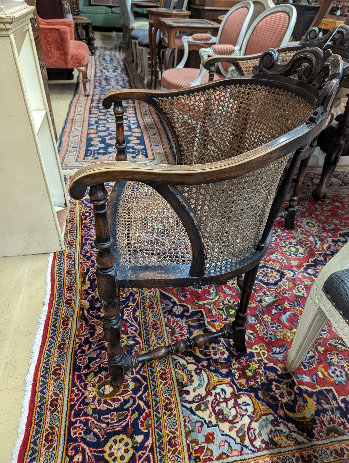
> For the point at column 86, row 363 and the turned front leg near column 108, row 285, how much farther from the camera is the first? [m] Reply in plain English.
The distance from the camera to the point at column 86, row 363 exceeds that to the turned front leg near column 108, row 285 by 0.34 metres.
> Could you estimate how far the point at column 79, row 382 is from the camera? [m] Reply in plain English.
The point at column 79, row 382 has a depth from the camera of 1.28 metres.
> From this vantage point, how far off is the point at column 82, row 357? [m] Reply in plain English.
The camera is separated from the point at column 82, row 357 by 1.36 metres.
> Give an estimate of the distance between the turned front leg near column 108, row 285 and the point at column 256, row 343. [m] Reply in plain English.
Going straight from the turned front leg near column 108, row 285 to the point at column 256, row 343 covers 0.73 metres.
> Find out if the curved wooden armrest near column 193, row 170 is farther than 2 metres from the camera
Nope
> Give me the range from the camera to the point at column 256, row 343. [m] Reply in plain English.
In this image, the depth of the point at column 256, row 343 is roughly 1.45 metres.
